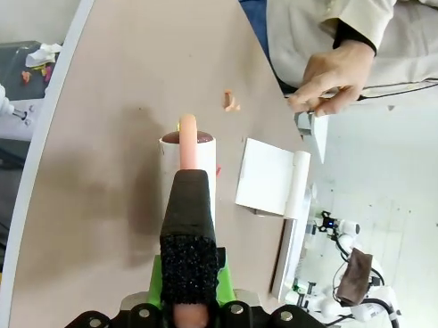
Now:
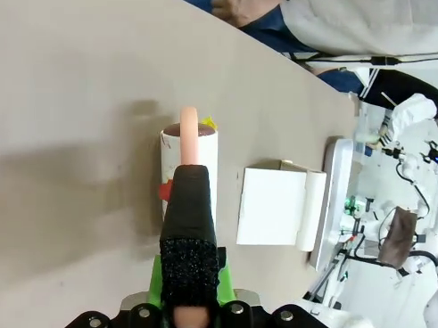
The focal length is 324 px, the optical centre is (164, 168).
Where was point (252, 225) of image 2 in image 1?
[251, 188]
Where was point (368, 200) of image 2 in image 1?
[311, 284]
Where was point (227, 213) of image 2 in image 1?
[233, 166]
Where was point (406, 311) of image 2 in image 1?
out of view
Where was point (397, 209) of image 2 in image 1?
[353, 250]
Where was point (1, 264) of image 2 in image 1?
[112, 56]
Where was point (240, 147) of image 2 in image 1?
[246, 117]
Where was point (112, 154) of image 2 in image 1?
[187, 45]
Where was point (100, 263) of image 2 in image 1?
[163, 121]
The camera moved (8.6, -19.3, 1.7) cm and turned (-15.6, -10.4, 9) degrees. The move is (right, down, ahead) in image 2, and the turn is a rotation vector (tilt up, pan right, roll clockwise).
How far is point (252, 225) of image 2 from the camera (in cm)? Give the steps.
In image 1: (251, 188)
Lens distortion: small
With the camera's turn undone = (251, 188) rotated by (15.6, 10.4, -9) degrees = (317, 77)
Shift in y = 77 - 225 = -148 px
Pixels from centre = 77 - 168 = -91 px
Depth = (focal length · move down - pixels from centre · move ahead) / shift = (324 · (-19.3) - (-91) · 1.7) / (-148) = (-6253.2 - (-154.7)) / (-148) = -6098.5 / (-148) = 41.2 cm
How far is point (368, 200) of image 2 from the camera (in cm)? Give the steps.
In image 1: (311, 284)
Lens distortion: too large to triangulate
Estimated depth ≈ 250.8 cm
